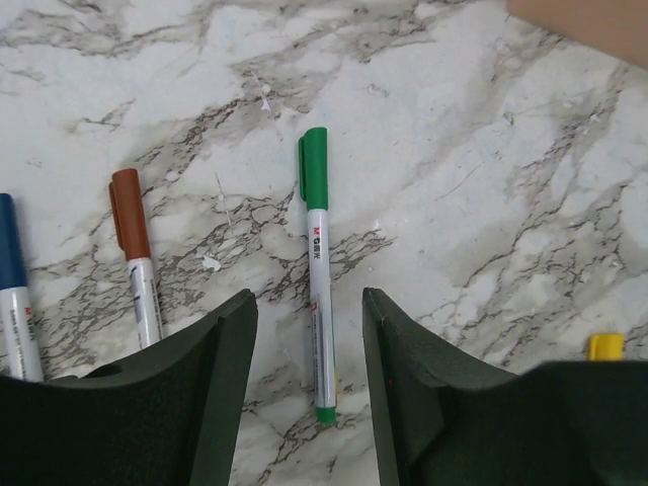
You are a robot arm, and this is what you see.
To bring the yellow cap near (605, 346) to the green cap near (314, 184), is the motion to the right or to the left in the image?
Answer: left
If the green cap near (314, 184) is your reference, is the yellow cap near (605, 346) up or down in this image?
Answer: down
